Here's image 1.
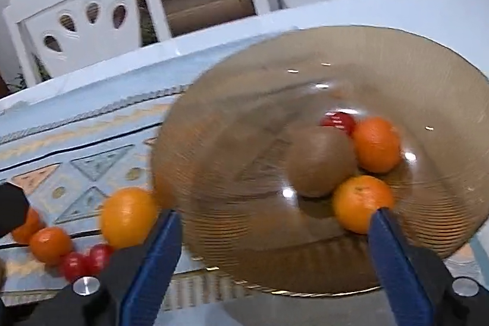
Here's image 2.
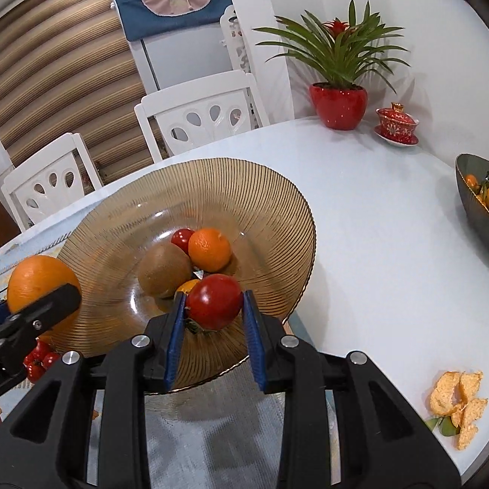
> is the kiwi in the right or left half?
Left
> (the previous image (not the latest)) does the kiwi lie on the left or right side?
Right
